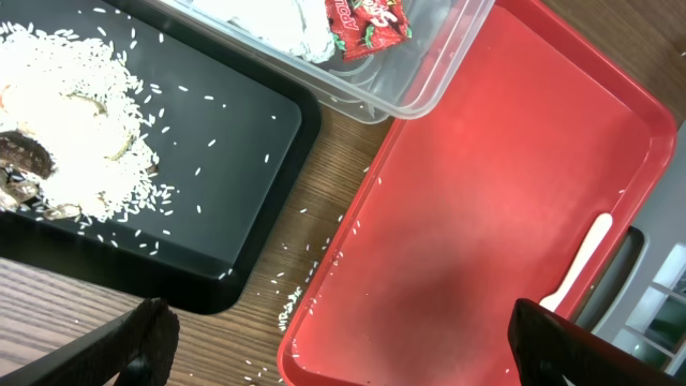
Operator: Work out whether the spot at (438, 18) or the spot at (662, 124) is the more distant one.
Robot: The spot at (662, 124).
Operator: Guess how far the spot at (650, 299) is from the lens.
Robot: Around 0.351 m.
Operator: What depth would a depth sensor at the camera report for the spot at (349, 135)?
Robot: Around 0.292 m.
